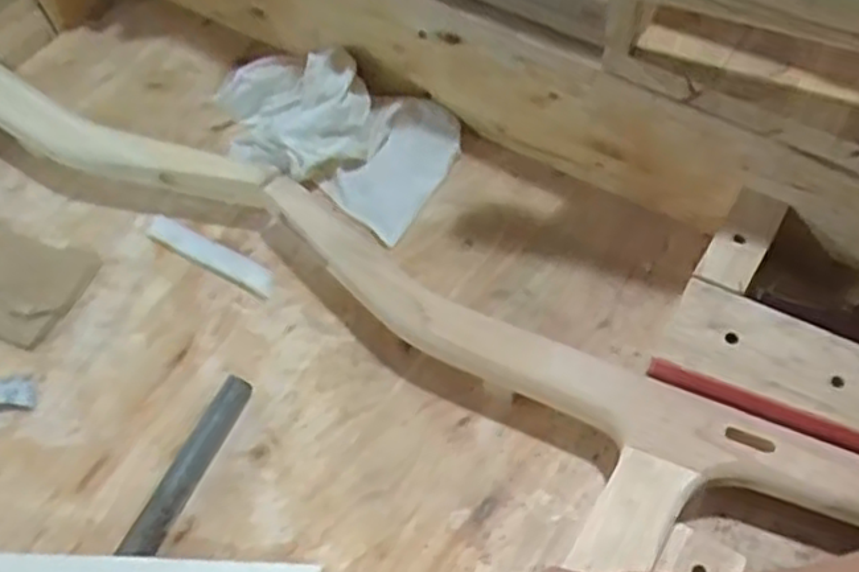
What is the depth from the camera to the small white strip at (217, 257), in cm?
72.0
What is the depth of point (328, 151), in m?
0.735
